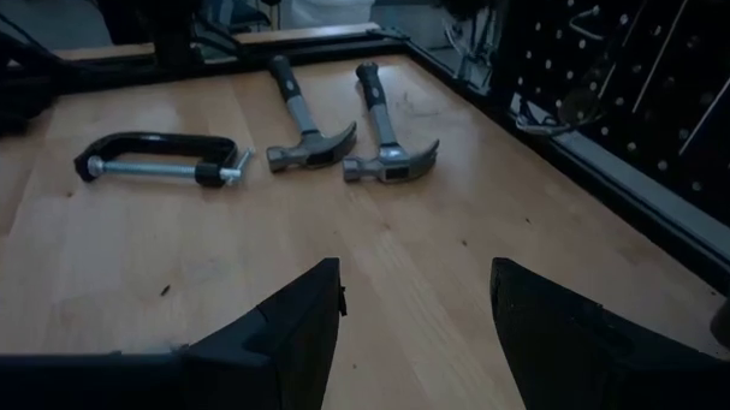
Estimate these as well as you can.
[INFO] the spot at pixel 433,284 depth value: 30.0 cm
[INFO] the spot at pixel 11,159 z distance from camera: 41.0 cm
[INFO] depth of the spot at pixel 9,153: 41.9 cm
